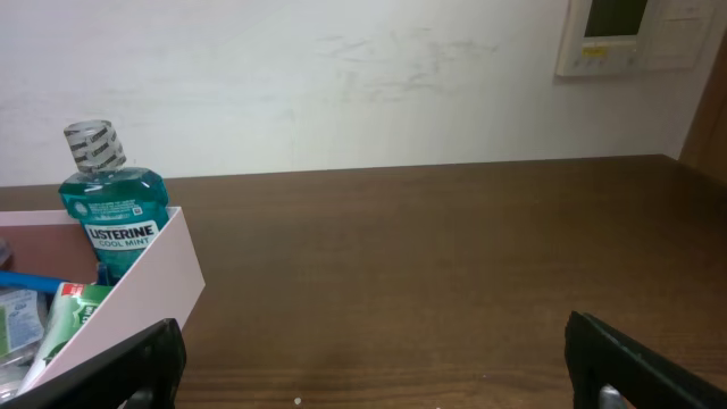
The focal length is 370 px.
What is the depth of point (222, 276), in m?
0.393
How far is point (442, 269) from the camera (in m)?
0.392
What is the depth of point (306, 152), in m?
0.621
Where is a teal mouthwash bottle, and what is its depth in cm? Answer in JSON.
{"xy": [115, 198], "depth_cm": 28.5}
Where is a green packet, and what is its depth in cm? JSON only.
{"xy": [80, 297], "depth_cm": 27.3}
